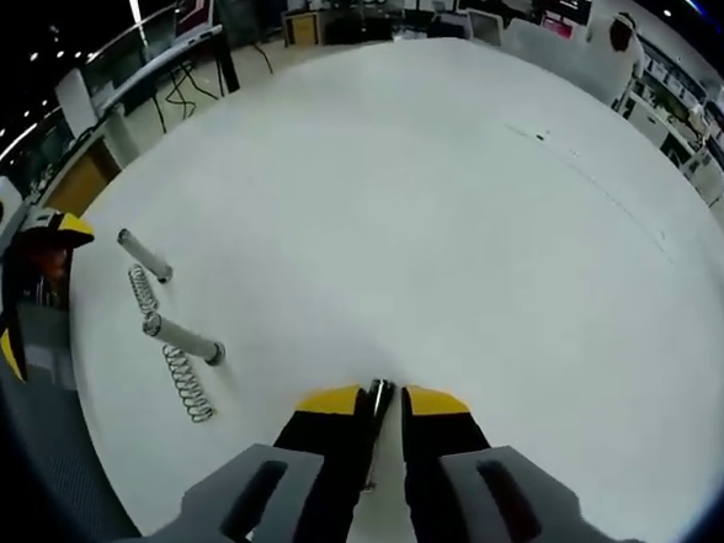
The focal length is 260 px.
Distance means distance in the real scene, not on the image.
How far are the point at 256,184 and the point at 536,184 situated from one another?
25.9 cm

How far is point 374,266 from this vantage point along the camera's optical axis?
0.16m

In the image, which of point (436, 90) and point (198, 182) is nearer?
point (198, 182)

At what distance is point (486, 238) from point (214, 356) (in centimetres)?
19.3

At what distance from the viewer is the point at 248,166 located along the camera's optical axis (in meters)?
0.23

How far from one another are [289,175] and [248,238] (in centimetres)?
7.2

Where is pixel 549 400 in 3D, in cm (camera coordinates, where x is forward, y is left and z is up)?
(10.8, -10.8, -7.4)

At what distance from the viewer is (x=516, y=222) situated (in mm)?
174

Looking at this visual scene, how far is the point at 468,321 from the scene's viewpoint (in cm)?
13.8

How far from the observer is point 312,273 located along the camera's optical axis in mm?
161

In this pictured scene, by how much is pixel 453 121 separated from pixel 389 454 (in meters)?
0.32

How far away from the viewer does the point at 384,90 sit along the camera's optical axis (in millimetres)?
309

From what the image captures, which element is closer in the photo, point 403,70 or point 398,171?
point 398,171

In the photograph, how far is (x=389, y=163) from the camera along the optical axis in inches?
8.43

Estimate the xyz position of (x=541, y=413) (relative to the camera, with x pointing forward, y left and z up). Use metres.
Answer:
(0.105, -0.100, -0.079)

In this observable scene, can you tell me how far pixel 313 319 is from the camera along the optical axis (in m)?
0.15

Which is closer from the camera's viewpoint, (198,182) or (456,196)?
(456,196)

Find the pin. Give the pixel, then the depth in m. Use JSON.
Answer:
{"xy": [376, 408], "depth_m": 0.112}
